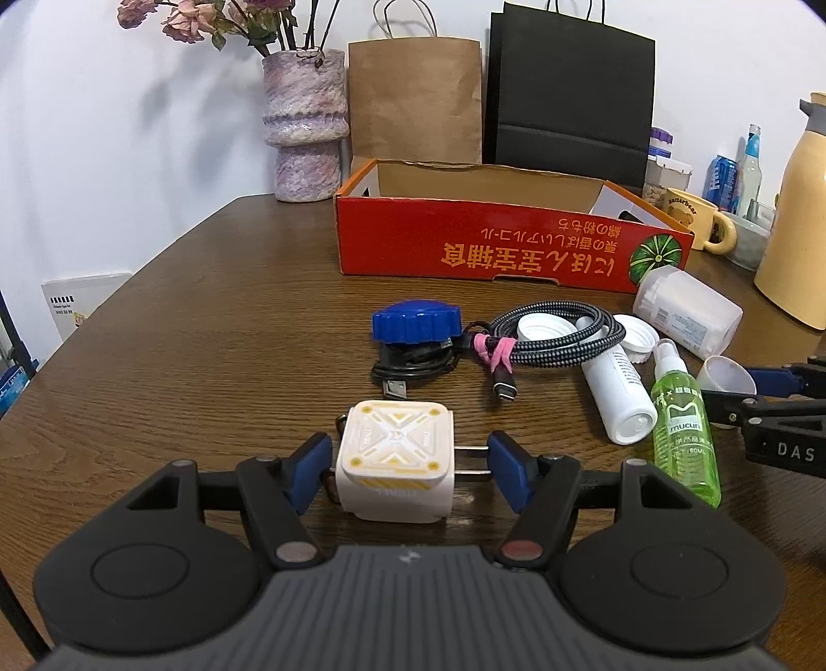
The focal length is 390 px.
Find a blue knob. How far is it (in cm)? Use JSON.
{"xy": [411, 322], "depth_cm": 21.2}
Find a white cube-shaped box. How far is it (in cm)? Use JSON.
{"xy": [394, 464], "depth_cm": 12.6}
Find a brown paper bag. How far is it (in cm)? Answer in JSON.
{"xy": [414, 89], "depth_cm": 49.4}
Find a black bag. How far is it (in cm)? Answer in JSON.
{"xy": [569, 103], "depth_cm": 45.2}
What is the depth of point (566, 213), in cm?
28.2
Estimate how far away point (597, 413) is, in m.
0.20
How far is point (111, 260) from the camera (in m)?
0.72
